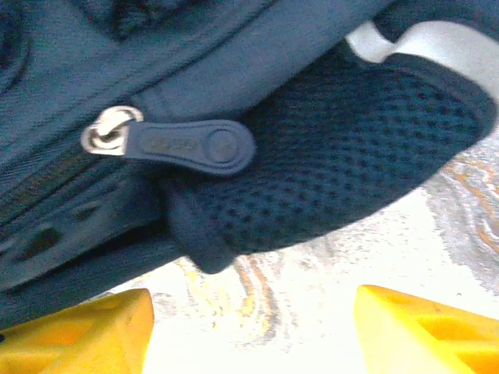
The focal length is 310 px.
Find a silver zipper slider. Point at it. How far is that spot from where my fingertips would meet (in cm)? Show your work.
Where the fingertips would meet: at (253, 302), depth ≈ 9.3 cm
Silver zipper slider: at (217, 147), depth ≈ 7.2 cm
Forward = object depth - fingertip depth = 7.2 - 9.3 = -2.1 cm
Right of the fingertips ≈ -0.9 cm
Down from the fingertips ≈ -4.5 cm
Straight-line distance = √(forward² + right² + down²) = √((-2.1)² + (-0.9)² + (-4.5)²) = 5.0 cm
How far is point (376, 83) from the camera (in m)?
0.076
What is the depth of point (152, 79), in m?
0.077
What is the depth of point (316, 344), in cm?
14.8
